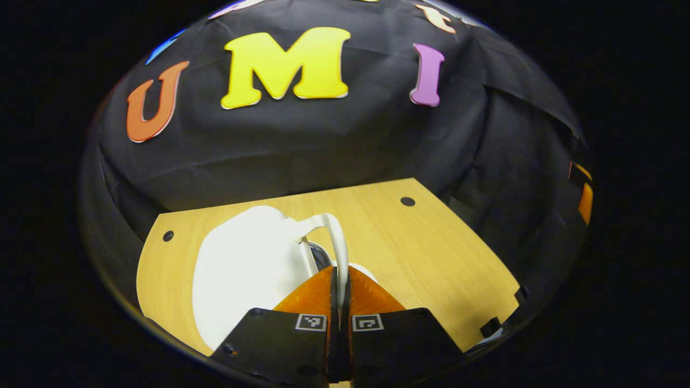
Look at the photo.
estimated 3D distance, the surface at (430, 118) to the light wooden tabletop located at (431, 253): 51.5 cm
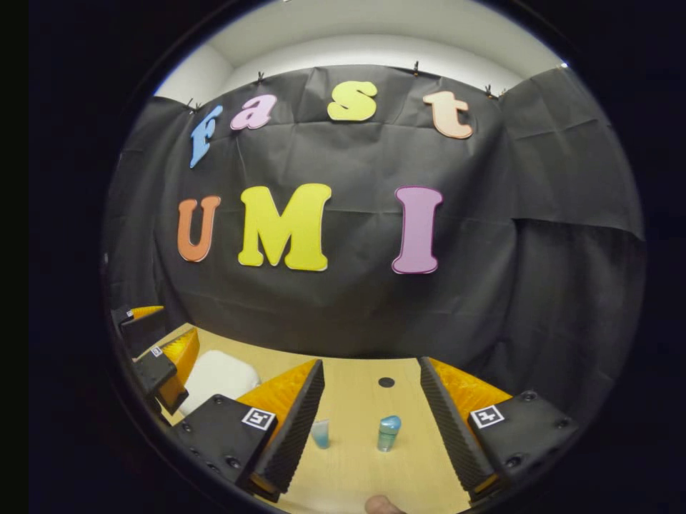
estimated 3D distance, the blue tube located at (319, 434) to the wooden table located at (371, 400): 28.4 cm
